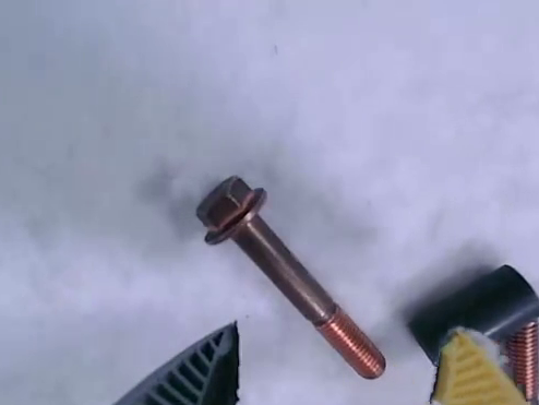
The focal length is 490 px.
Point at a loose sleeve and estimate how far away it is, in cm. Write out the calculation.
Location: (479, 307)
Endpoints: (418, 343), (530, 285)
Span in the image = sqrt((530 - 418)^2 + (343 - 285)^2) = 126 px
Real span ≈ 3.3 cm
Depth = focal length * real span / span in the image = 490 * 3.3 / 126 = 12.8 cm
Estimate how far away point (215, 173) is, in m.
0.129
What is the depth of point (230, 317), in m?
0.143
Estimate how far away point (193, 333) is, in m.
0.144
